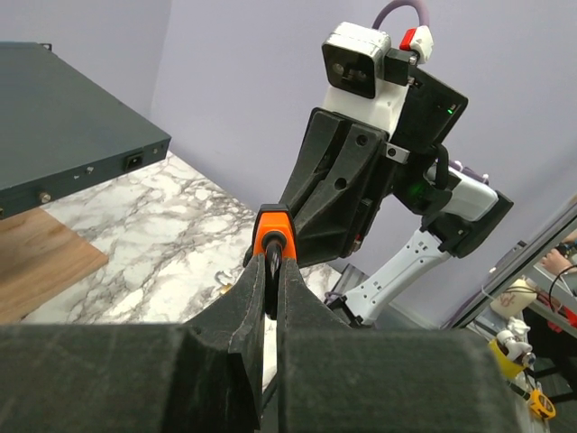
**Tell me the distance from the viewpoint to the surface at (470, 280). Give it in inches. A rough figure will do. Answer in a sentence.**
Measured from the camera, the surface at (470, 280) is 33 in away.

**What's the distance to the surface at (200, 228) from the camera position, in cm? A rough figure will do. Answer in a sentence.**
The surface at (200, 228) sits 87 cm from the camera.

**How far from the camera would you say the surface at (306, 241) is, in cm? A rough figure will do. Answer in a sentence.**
The camera sees the surface at (306, 241) at a depth of 25 cm.

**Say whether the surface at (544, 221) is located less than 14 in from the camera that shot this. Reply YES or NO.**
NO

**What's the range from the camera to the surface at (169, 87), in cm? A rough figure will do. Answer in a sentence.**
Seen from the camera, the surface at (169, 87) lies at a depth of 101 cm.

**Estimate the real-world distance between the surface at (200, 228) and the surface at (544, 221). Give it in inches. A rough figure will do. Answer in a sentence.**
The surface at (544, 221) lies at a distance from the surface at (200, 228) of about 30 in.

